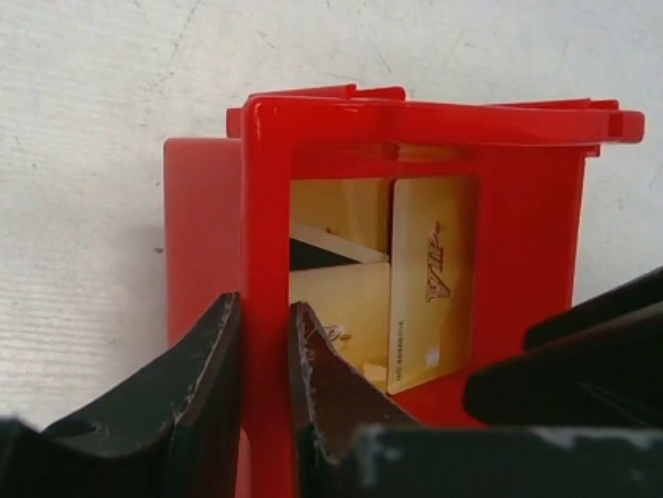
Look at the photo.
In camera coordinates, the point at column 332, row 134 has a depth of 13.4 cm.
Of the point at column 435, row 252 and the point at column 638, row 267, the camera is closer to the point at column 435, row 252.
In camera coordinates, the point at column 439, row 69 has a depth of 34.4 cm.
